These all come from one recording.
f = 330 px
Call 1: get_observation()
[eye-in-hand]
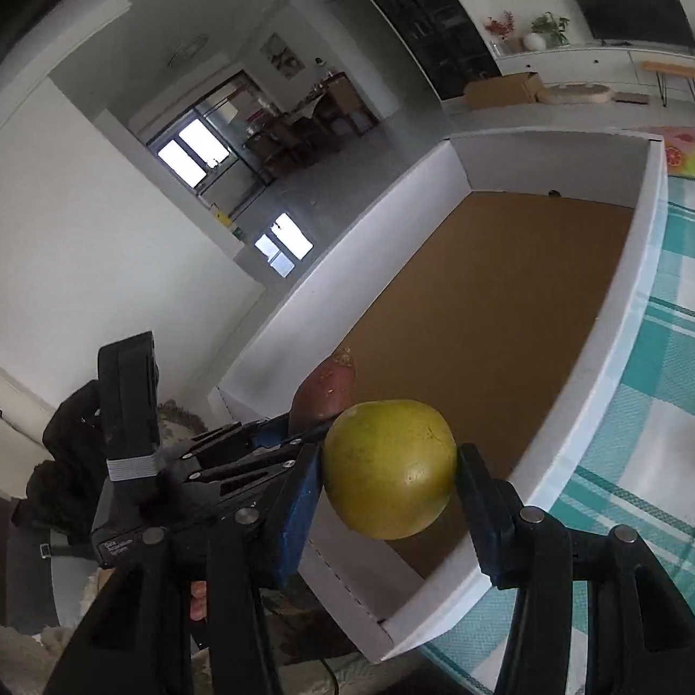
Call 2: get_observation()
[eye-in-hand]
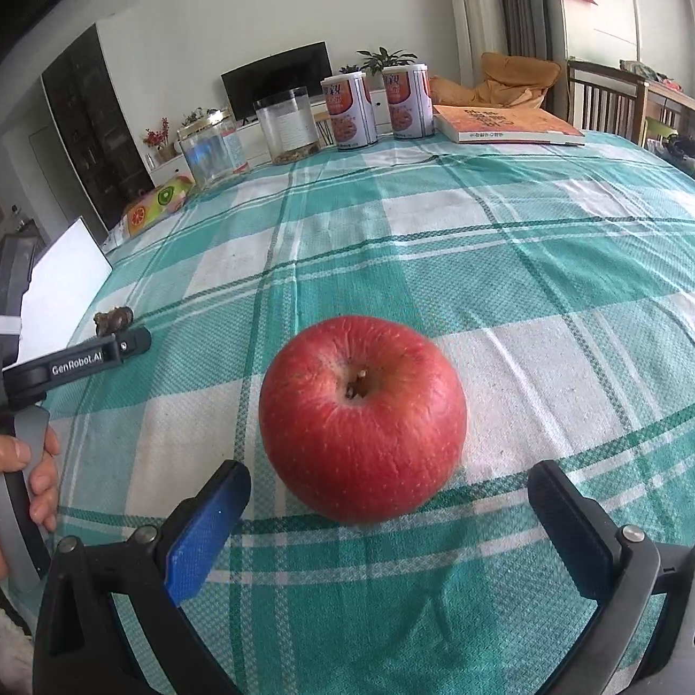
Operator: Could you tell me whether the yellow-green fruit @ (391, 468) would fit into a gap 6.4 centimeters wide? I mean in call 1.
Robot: Yep
